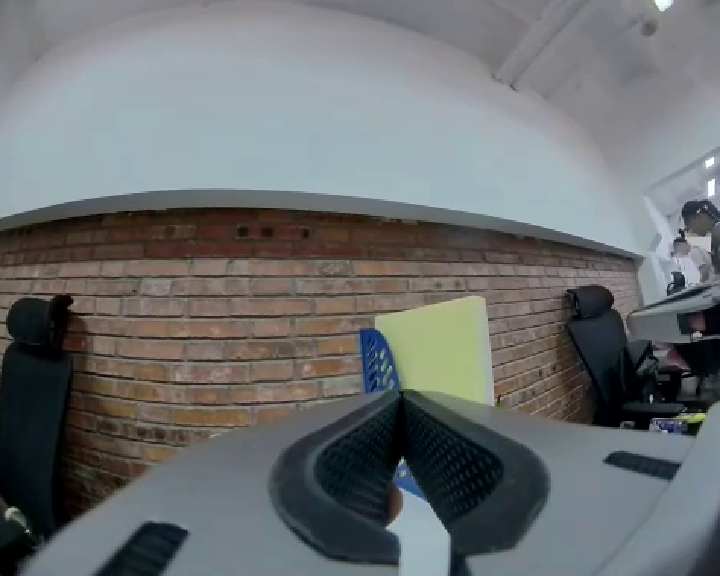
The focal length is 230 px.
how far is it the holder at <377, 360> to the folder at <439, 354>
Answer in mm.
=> 147 mm
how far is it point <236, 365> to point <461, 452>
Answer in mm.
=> 658 mm
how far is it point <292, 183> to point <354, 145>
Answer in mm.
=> 245 mm
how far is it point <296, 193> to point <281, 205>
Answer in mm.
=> 86 mm
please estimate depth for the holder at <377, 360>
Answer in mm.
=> 427 mm
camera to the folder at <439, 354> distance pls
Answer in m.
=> 0.313 m
